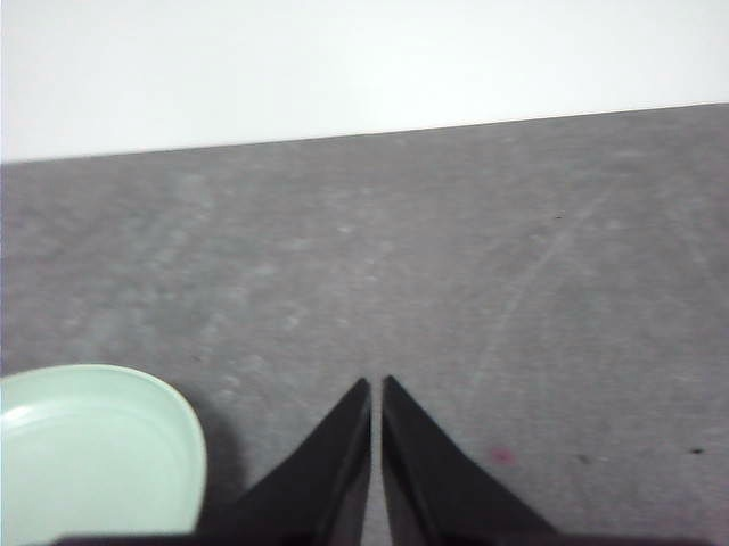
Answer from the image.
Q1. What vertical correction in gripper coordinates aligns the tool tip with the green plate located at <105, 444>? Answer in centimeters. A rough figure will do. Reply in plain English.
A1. Shift 11 cm down.

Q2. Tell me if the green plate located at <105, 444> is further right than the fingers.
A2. No

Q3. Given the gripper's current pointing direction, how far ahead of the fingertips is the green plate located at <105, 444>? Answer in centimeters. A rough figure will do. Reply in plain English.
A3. 12 cm along the approach axis.

